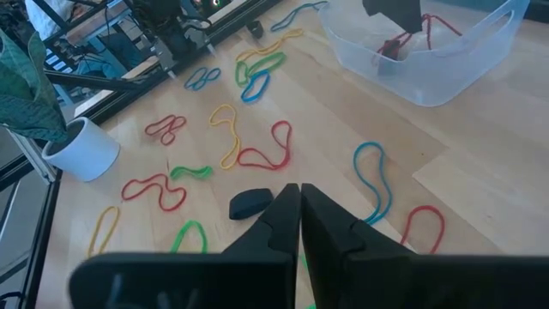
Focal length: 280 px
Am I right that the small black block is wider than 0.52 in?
yes
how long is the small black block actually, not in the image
Roughly 2.0 in at its longest.
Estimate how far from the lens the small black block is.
I'd say 12.0 in.
